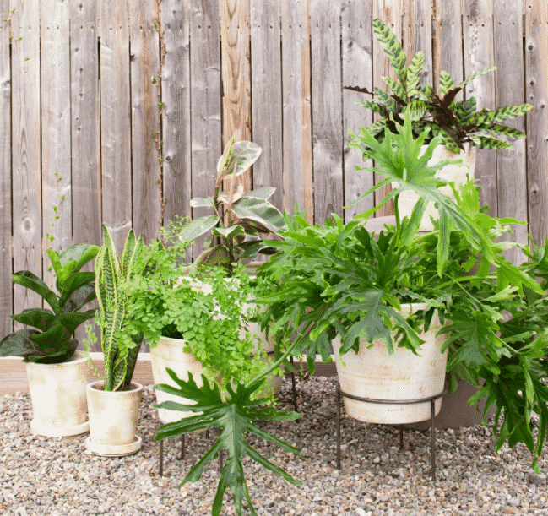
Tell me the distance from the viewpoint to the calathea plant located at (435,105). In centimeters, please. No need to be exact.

about 227 centimetres

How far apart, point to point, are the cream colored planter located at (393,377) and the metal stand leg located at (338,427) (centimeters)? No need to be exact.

about 27 centimetres

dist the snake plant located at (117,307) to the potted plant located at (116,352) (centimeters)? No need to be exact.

about 16 centimetres

